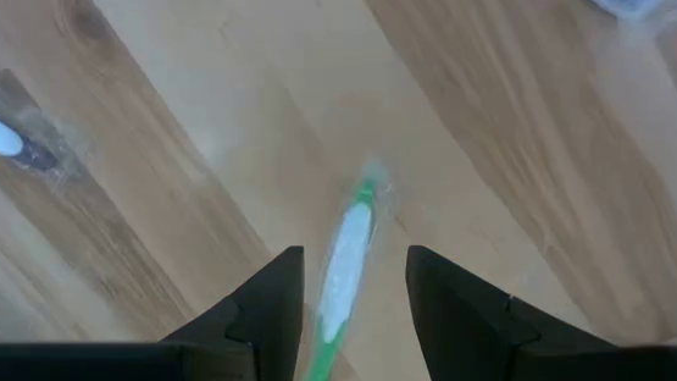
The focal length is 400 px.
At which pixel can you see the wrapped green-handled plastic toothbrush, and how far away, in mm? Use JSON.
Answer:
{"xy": [342, 275], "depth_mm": 169}

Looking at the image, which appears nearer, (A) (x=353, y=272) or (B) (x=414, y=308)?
(B) (x=414, y=308)

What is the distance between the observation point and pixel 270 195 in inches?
6.52

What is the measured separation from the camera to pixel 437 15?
0.512 ft

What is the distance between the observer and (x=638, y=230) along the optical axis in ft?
0.580

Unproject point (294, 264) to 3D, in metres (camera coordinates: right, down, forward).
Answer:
(-0.010, 0.017, 0.090)

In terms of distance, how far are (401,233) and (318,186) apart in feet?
0.136

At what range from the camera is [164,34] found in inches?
5.98

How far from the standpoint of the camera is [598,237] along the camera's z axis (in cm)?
17.7

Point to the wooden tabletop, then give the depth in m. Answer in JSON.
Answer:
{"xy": [469, 154], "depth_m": 0.167}

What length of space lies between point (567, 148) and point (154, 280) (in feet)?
0.611

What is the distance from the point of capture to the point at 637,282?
18.2 cm

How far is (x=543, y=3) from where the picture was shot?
15.7 centimetres

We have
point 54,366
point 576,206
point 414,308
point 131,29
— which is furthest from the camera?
point 576,206

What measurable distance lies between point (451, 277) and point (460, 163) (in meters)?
0.092

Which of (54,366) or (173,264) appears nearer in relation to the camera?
(54,366)

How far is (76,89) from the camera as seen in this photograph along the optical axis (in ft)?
0.505

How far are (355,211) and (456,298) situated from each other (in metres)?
0.092

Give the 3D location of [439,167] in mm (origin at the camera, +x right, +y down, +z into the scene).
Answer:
(42, -9, 167)
